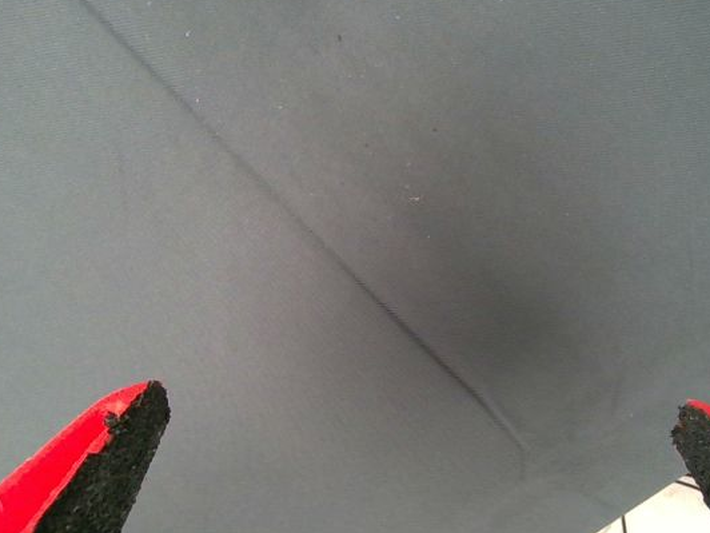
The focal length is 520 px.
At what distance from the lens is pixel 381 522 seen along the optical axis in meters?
0.259

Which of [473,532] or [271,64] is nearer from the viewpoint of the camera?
[271,64]

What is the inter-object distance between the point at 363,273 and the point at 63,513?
0.168 metres

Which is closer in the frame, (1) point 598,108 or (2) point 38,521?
(2) point 38,521

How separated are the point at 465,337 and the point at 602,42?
131 millimetres

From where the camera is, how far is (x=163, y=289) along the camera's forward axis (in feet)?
0.769

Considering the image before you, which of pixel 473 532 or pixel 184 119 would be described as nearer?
pixel 184 119

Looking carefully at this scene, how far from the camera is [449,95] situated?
20.7cm

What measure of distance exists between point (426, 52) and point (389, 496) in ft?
0.672

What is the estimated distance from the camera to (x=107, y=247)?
9.10 inches

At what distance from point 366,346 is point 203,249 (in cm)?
8.4

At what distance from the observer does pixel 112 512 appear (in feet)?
0.252

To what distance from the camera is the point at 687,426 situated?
0.293ft

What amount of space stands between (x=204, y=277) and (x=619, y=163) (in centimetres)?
18.2

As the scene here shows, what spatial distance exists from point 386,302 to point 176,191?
101 millimetres

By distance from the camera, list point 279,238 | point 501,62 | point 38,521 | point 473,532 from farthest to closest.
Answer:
1. point 473,532
2. point 279,238
3. point 501,62
4. point 38,521

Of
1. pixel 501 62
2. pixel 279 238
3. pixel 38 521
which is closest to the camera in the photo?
pixel 38 521

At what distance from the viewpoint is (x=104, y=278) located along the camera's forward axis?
235 millimetres

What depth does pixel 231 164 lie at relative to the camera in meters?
0.219

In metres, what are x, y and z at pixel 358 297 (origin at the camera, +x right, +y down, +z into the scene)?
(0.002, 0.014, 0.230)

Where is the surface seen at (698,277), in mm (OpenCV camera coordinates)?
(149, 5, 218)

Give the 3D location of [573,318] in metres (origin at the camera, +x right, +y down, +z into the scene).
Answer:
(0.097, 0.023, 0.226)

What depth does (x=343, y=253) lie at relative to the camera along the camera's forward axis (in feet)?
0.739
